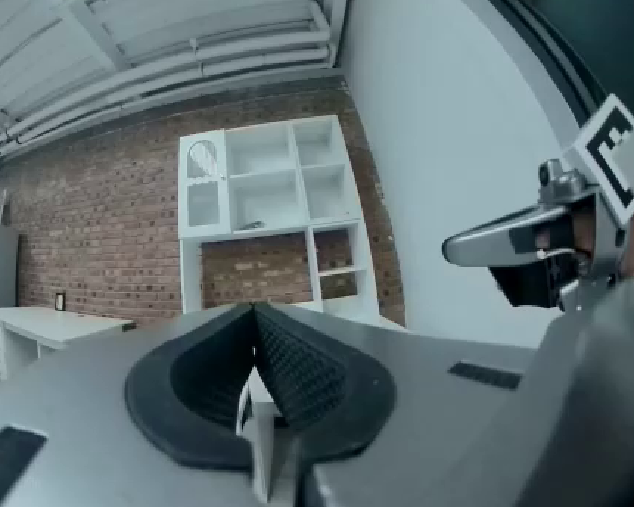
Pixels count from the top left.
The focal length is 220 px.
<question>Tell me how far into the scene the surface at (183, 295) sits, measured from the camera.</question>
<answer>105.9 centimeters</answer>
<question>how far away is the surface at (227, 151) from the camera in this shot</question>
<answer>117.0 centimeters</answer>
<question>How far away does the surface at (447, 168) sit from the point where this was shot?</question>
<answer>97.5 centimeters</answer>
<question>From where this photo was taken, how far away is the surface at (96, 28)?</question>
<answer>52.9 centimeters</answer>
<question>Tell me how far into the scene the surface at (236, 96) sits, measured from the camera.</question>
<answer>146.7 centimeters</answer>
